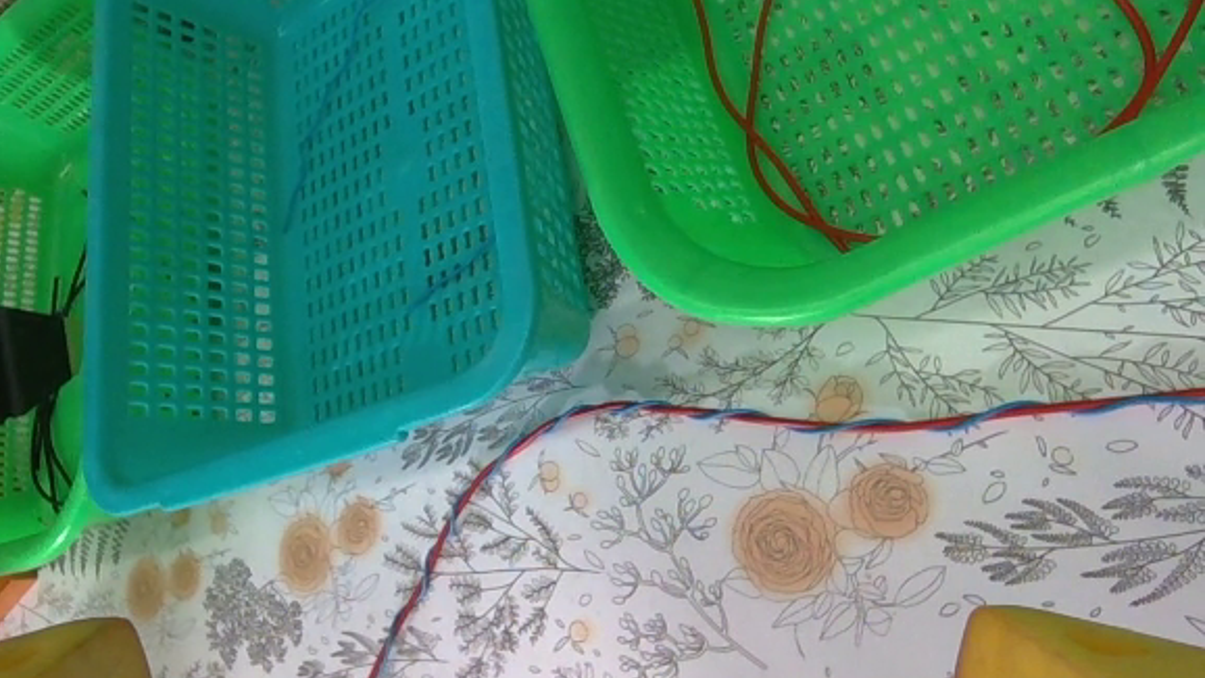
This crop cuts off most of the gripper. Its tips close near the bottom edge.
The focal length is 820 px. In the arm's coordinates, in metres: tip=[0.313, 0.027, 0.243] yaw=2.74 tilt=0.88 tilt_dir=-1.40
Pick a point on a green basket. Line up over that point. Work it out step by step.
Green basket: at (939, 82)
Going straight down, the gripper lands at: (914, 585)
Offset right in the image ≈ 0.033 m
Offset up in the image ≈ 0.180 m
Image right, in the arm's axes = (cos(yaw), sin(yaw)) = (cos(2.74), sin(2.74)) = (-0.920, 0.391)
Image up, in the arm's axes = (-sin(yaw), cos(yaw)) = (-0.391, -0.920)
Move = offset right × image right + offset up × image up = 0.033 × (-0.920, 0.391) + 0.180 × (-0.391, -0.920) = (-0.101, -0.153) m
Target = tip + move = (0.313, 0.027) + (-0.101, -0.153) = (0.212, -0.126) m
Distance to move = √((-0.101)² + (-0.153)²) = 0.183 m
Lined up before the move (within 0.02 m)? 0.183 ≥ 0.02, so no
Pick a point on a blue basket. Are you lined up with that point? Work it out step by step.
Blue basket: at (332, 236)
Going straight down, the gripper lands at: (914, 585)
Offset right in the image ≈ -0.285 m
Offset up in the image ≈ 0.194 m
Image right, in the arm's axes = (cos(yaw), sin(yaw)) = (cos(2.74), sin(2.74)) = (-0.920, 0.391)
Image up, in the arm's axes = (-sin(yaw), cos(yaw)) = (-0.391, -0.920)
Move = offset right × image right + offset up × image up = -0.285 × (-0.920, 0.391) + 0.194 × (-0.391, -0.920) = (0.186, -0.290) m
Target = tip + move = (0.313, 0.027) + (0.186, -0.290) = (0.499, -0.263) m
Distance to move = √(0.186² + (-0.290)²) = 0.345 m
Lined up (within 0.02 m)? 0.345 ≥ 0.02, so no
